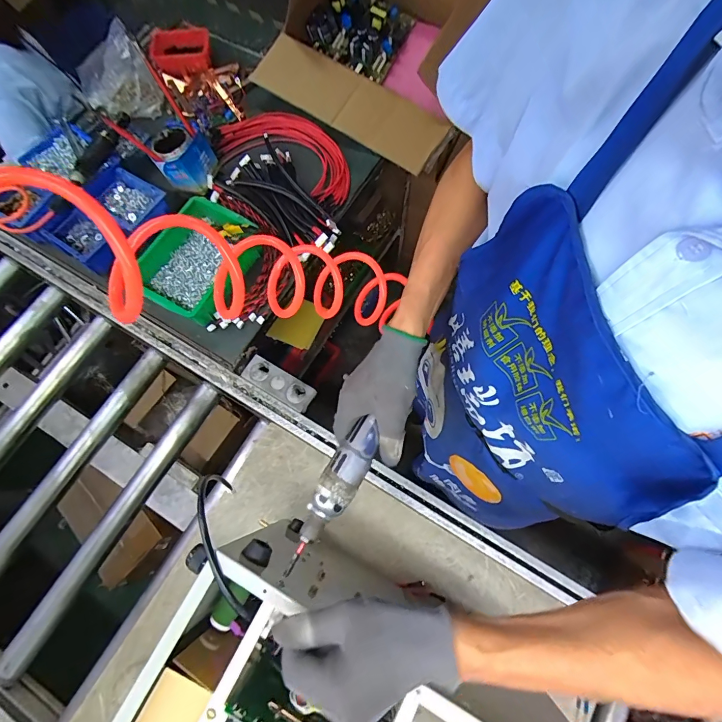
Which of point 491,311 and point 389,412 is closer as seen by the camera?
point 491,311

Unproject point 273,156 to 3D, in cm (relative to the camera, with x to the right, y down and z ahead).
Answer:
(-20.7, -48.1, 89.9)

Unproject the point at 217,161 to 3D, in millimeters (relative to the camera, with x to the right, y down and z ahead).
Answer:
(-336, -467, 896)

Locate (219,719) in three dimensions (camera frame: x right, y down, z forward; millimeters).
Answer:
(-131, 332, 355)

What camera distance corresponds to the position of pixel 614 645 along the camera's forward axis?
0.294 m

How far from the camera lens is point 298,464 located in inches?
28.63

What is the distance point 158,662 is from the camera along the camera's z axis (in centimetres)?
35.9

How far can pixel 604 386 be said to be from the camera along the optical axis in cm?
22.9

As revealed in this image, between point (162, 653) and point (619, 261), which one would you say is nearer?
point (619, 261)

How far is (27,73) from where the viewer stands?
0.978 m

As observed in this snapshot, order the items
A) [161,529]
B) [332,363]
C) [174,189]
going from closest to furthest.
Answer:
1. [174,189]
2. [161,529]
3. [332,363]

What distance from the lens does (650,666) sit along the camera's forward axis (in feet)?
0.933

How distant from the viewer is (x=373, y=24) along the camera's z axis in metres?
0.982

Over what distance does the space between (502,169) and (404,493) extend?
0.557 meters

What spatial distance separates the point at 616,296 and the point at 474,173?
249 millimetres

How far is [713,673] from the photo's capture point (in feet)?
0.904

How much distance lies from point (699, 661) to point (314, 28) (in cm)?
133.5

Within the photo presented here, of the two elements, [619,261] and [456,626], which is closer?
[619,261]

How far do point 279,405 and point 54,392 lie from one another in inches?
18.86

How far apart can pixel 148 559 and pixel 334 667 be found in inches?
38.52

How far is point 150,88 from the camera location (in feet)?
3.207

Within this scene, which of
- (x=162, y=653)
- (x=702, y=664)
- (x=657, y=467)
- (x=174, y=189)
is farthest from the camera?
(x=174, y=189)

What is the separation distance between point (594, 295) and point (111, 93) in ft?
3.873
